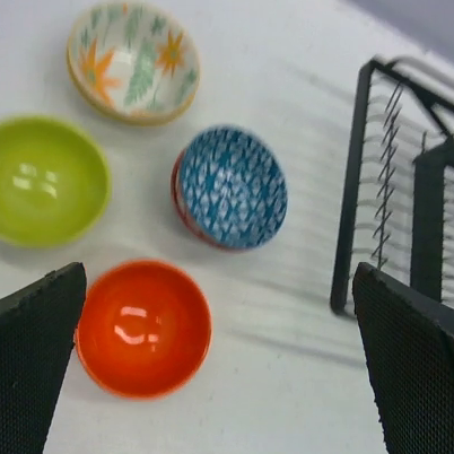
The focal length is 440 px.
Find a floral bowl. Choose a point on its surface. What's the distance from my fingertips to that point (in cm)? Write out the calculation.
Where the fingertips would meet: at (214, 293), depth ≈ 14.8 cm
Floral bowl: at (133, 61), depth ≈ 44.8 cm
Ahead = object depth - fingertip depth = 44.8 - 14.8 = 30.0 cm
Right of the fingertips ≈ -9.9 cm
Down from the fingertips ≈ -18.7 cm
Total distance = √(ahead² + right² + down²) = √(30.0² + (-9.9)² + (-18.7)²) = 36.7 cm
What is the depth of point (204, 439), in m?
0.406
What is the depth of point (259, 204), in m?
0.451
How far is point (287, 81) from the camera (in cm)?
55.5
